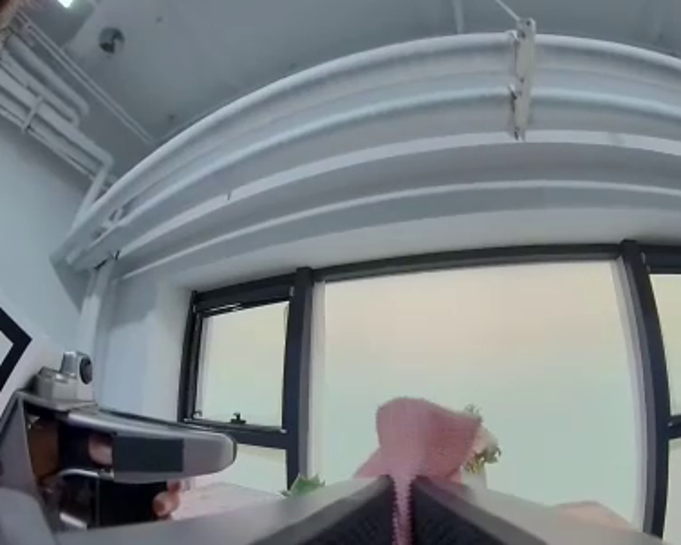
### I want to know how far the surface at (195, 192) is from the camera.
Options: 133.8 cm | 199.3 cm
133.8 cm

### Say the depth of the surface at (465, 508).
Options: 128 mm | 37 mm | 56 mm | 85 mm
56 mm

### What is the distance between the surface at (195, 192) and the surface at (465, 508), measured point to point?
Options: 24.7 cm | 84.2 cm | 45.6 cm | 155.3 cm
155.3 cm

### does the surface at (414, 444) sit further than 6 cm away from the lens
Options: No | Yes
Yes

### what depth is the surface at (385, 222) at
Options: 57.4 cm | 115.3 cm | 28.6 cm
115.3 cm

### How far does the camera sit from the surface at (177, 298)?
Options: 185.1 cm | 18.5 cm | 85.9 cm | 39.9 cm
185.1 cm

